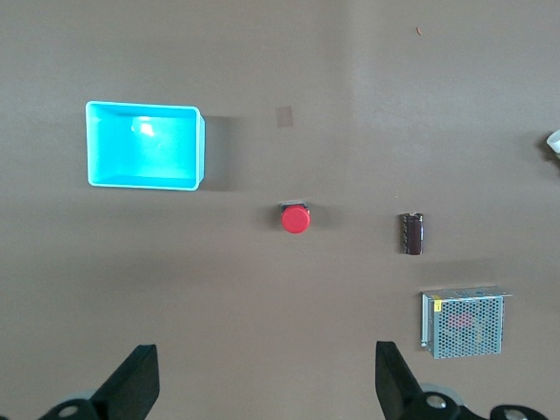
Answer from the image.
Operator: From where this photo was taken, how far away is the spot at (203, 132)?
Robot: About 53.5 centimeters.
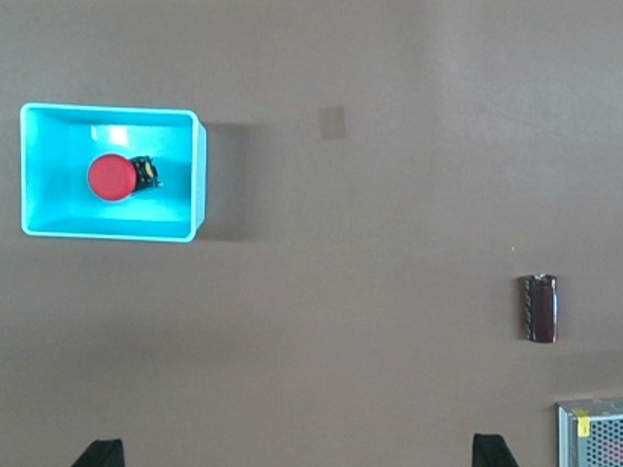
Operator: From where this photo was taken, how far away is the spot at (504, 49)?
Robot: About 53.7 centimeters.
